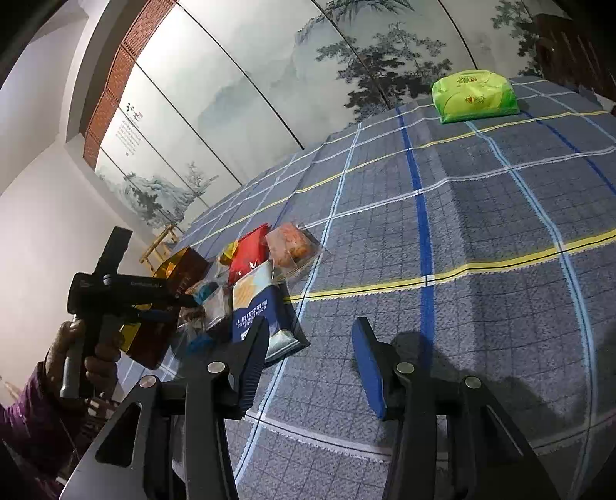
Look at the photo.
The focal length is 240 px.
> Does the surface at (292, 271) sit beyond the 10 cm mark from the camera? (yes/no)
Yes.
> How far does the surface at (330, 216) lie from the point of view of this shot (centimetres)? Tell me briefly.
It's roughly 27.3 cm from the lens.
> Could you estimate how far the surface at (430, 92) is from the camera (centimetres)? Tell me briefly.
72.2 cm, roughly.
> Tell me the depth offset from the surface at (128, 129) to the surface at (164, 200). Measure in centimetres. Tell me briefly.
I'd say 52.6 cm.
> How far would I have to move to get from the surface at (315, 192) to the surface at (128, 129) in a straight line (centimetres)? Tell me briefly.
I get 188.3 cm.
> Next, the distance between the surface at (152, 110) and the surface at (292, 271). Measure in centimetres. Tell me briefly.
Close to 166.2 cm.
